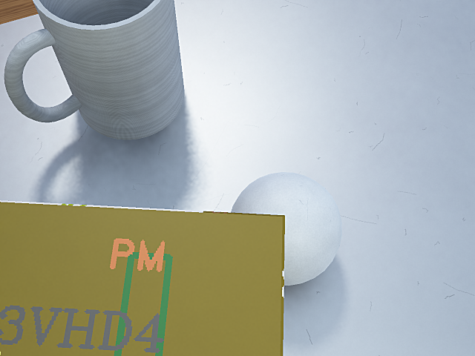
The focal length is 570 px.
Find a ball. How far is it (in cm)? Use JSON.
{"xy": [302, 221], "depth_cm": 30.6}
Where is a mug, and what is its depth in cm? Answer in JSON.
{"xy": [107, 64], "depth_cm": 32.6}
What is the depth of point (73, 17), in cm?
37.5
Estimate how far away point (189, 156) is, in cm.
39.7
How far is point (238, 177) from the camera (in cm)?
39.0
